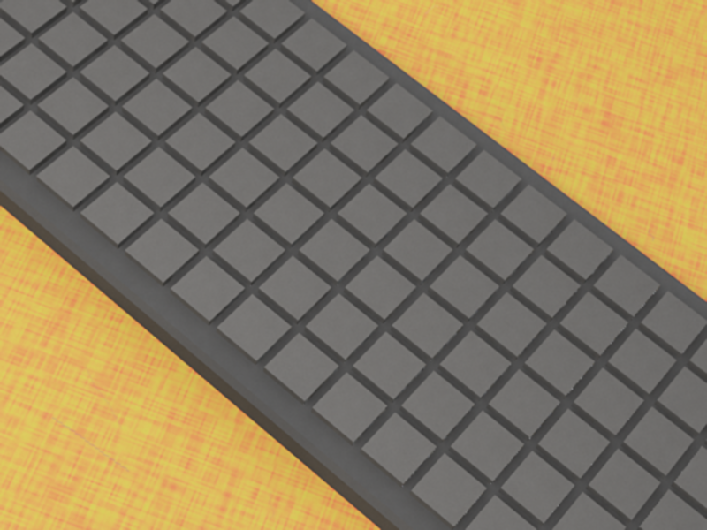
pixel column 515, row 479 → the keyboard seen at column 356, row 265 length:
84 millimeters
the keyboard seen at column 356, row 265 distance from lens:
469 millimeters
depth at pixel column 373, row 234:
473 millimeters
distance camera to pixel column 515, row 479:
438 millimeters
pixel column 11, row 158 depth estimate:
468 millimeters
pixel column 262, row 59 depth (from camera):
504 millimeters
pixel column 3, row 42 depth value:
487 millimeters
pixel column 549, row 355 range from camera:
461 millimeters
